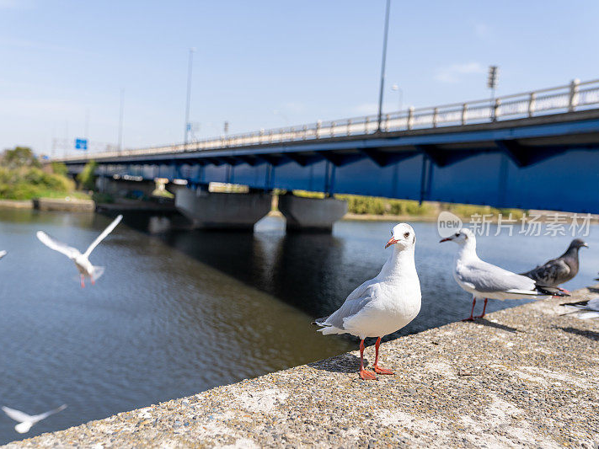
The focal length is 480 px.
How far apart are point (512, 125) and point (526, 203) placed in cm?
279

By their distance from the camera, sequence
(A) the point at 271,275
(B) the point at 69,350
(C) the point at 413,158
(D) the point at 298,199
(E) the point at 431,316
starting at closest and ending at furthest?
1. (B) the point at 69,350
2. (E) the point at 431,316
3. (C) the point at 413,158
4. (A) the point at 271,275
5. (D) the point at 298,199

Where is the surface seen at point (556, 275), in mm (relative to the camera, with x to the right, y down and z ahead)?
(5540, 1091, 10598)

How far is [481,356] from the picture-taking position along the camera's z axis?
297 inches

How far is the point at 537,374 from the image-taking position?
22.9 feet

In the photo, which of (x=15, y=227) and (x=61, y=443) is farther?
(x=15, y=227)

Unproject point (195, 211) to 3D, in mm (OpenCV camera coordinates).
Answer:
(-10674, -1300, 49588)

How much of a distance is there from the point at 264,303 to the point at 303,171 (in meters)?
14.3

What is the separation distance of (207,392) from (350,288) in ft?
59.2

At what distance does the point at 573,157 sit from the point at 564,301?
206 inches

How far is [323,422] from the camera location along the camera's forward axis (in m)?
5.09

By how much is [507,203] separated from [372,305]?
44.4 feet

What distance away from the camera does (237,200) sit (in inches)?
1971

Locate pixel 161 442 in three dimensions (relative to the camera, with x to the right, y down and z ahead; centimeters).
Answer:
(-131, 207, 457)

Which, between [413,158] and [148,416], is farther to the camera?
[413,158]

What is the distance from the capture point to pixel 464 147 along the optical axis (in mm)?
19203

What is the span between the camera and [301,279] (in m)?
25.4

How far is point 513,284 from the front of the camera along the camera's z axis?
8496 mm

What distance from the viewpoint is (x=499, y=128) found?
633 inches

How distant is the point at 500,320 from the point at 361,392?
17.0 feet

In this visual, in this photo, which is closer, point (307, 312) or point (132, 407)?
point (132, 407)

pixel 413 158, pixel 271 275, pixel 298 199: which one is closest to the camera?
pixel 413 158

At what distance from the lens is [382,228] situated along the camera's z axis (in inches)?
2274
